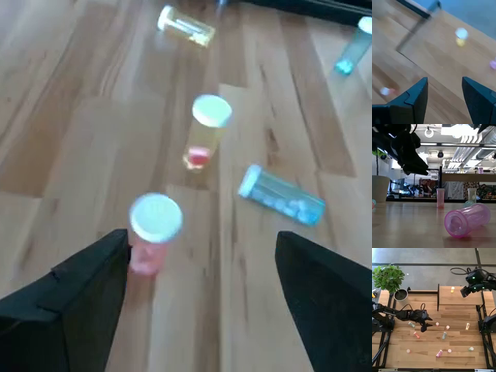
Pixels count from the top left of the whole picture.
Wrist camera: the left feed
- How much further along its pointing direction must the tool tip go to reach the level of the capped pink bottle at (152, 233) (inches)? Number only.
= 2.2
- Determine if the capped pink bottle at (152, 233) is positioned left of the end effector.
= yes
